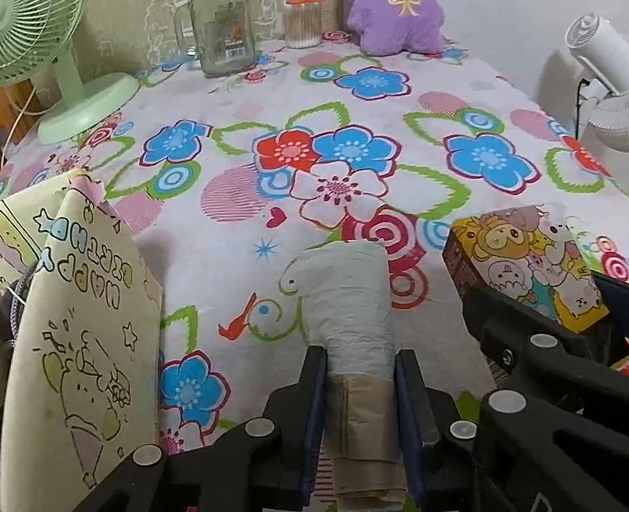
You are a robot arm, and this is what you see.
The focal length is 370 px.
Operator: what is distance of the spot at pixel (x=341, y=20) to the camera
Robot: 51.7cm.
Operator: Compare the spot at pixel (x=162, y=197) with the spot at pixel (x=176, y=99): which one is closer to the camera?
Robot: The spot at pixel (x=162, y=197).
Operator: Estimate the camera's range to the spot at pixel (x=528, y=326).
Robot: 8.8cm.
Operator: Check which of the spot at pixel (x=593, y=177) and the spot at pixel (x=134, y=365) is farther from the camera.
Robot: The spot at pixel (x=593, y=177).
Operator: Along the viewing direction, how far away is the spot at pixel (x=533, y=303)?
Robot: 10.5cm.
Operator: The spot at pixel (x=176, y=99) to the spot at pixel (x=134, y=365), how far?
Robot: 36.0cm.
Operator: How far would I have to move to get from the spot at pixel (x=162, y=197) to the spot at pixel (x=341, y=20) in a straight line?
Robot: 44.3cm.
